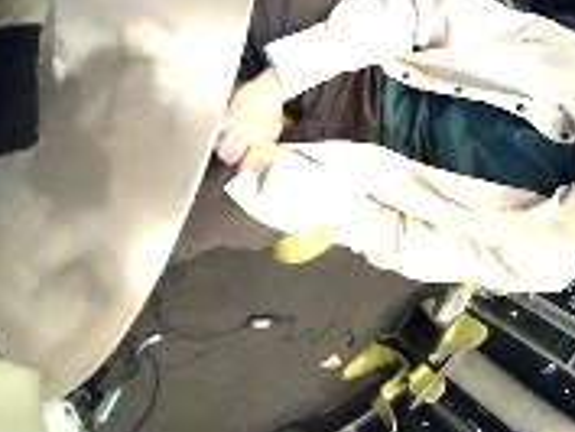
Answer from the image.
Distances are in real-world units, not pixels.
The spot at 492,151 and the spot at 498,358 sit about 4.36 metres from each other.
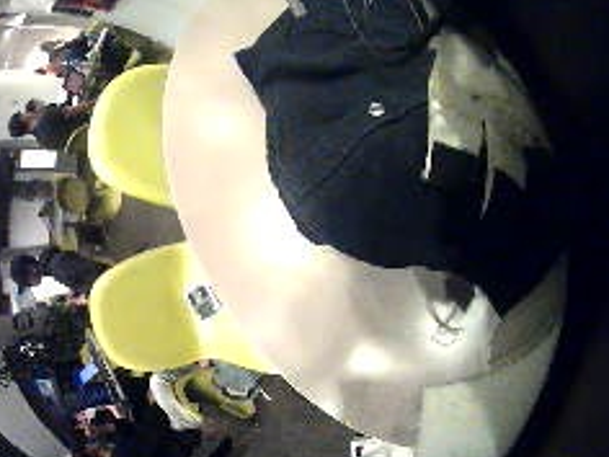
The spot at 174,130 and the spot at 321,267 sit about 0.29 metres from each other.
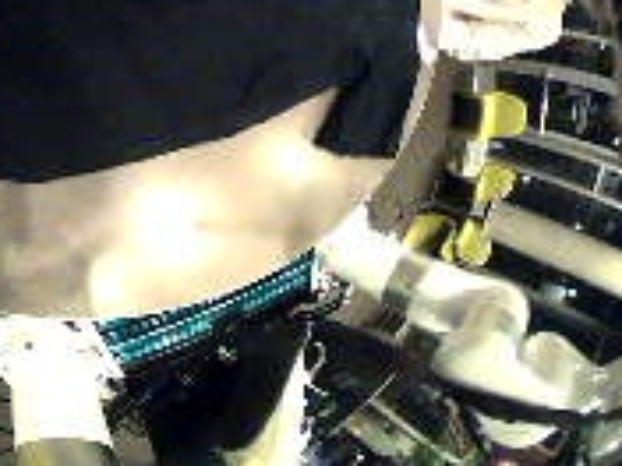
The spot at 439,65 and the spot at 227,44 sit about 2.69 metres from each other.
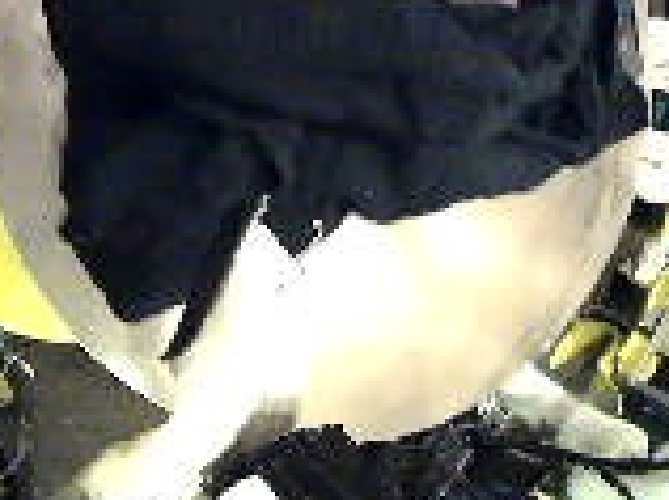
The spot at 658,222 and the spot at 167,396 sit about 3.41 metres from each other.
